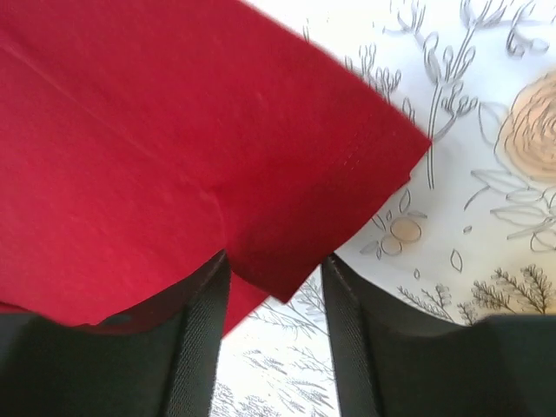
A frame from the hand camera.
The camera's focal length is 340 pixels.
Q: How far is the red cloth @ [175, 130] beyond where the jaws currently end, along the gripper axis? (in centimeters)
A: 6.3
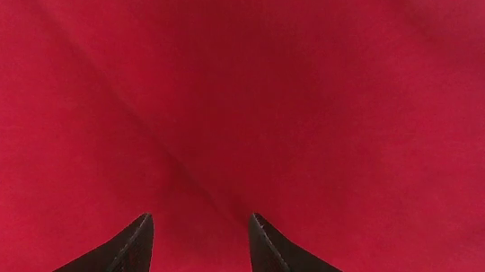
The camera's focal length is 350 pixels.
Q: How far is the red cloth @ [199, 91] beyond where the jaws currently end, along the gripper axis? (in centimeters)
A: 2.9
